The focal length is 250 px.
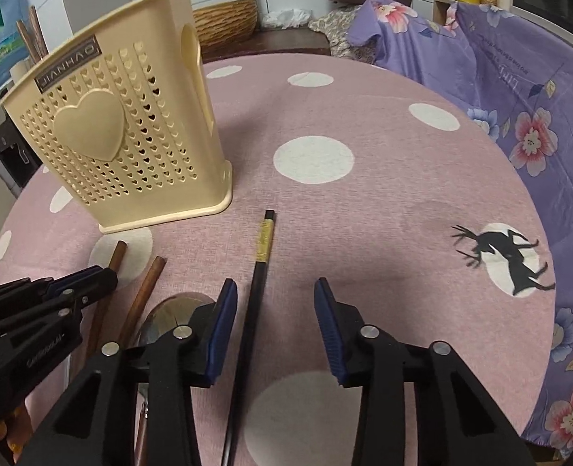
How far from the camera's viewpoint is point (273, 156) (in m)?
0.22

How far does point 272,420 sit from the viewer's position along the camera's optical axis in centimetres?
10.1

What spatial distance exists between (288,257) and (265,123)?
16.8 cm

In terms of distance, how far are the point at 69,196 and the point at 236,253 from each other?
26.0 centimetres

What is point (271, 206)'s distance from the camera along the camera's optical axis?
0.598ft

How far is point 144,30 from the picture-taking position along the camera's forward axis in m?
0.07

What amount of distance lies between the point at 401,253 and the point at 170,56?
0.17m

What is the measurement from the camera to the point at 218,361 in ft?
0.25

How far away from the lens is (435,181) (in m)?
0.18

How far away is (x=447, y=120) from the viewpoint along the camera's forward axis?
24.2 centimetres

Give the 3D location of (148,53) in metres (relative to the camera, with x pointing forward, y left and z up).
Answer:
(0.081, 0.064, 0.084)

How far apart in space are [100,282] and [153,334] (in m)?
0.06

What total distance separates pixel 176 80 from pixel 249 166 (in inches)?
4.55

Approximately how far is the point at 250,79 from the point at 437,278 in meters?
0.38

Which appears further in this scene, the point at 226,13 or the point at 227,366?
the point at 226,13

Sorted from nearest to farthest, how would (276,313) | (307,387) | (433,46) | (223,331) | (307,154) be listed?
1. (223,331)
2. (307,387)
3. (276,313)
4. (307,154)
5. (433,46)

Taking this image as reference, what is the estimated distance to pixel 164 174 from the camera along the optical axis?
0.15 meters

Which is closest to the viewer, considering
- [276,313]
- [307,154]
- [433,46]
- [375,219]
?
[276,313]

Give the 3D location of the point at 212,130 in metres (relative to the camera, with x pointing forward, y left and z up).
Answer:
(0.157, 0.051, 0.071)

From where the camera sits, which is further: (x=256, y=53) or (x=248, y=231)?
(x=256, y=53)

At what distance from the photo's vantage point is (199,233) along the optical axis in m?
0.17

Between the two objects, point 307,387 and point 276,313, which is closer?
point 307,387

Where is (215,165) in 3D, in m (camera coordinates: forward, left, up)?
(0.161, 0.048, 0.045)
